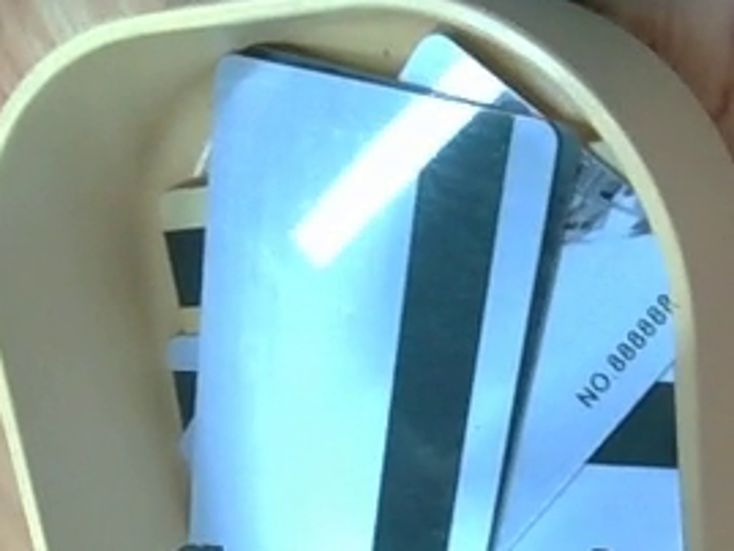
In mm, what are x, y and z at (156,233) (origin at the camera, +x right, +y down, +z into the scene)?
(-32, -6, 185)

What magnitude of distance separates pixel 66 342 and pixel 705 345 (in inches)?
3.71

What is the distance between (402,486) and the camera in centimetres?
17.6

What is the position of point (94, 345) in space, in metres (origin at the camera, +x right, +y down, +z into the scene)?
(-0.041, 0.011, 0.180)

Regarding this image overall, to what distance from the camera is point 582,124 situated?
153 millimetres

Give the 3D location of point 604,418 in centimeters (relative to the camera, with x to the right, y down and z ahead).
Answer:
(3.3, 2.0, 16.0)

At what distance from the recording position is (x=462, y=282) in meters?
0.163

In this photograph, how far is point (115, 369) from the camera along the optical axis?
18.4 cm

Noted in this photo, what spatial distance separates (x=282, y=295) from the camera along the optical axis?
17.4 centimetres

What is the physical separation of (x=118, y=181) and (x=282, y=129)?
0.091ft

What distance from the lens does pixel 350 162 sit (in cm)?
16.4

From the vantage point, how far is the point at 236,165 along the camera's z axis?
0.559ft

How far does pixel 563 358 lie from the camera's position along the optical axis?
16.0 cm

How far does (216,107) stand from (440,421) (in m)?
0.054

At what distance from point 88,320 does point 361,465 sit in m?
0.046

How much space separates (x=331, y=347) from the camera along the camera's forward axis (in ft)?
0.568
